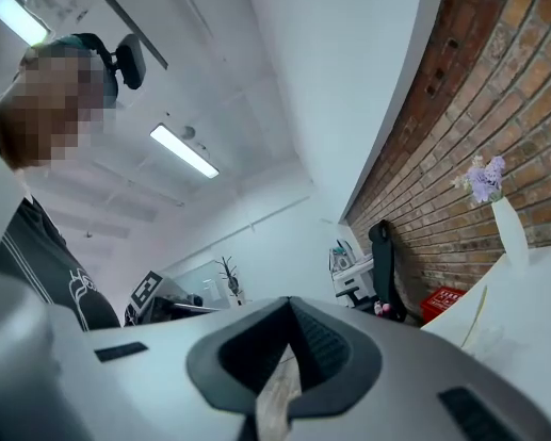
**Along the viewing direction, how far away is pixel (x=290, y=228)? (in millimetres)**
approx. 3007mm

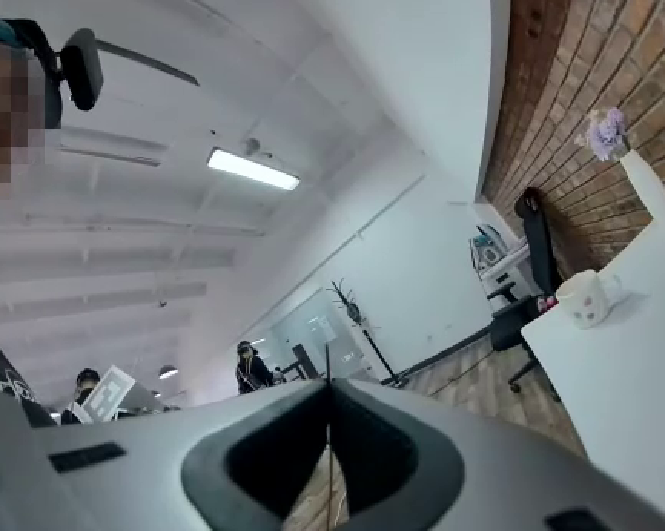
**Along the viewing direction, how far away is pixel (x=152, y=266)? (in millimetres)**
approx. 3413mm

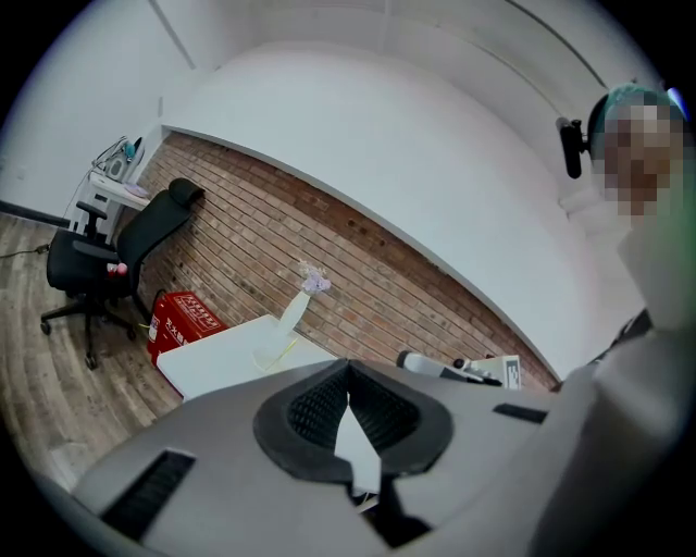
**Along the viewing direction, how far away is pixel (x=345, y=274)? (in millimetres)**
approx. 857mm

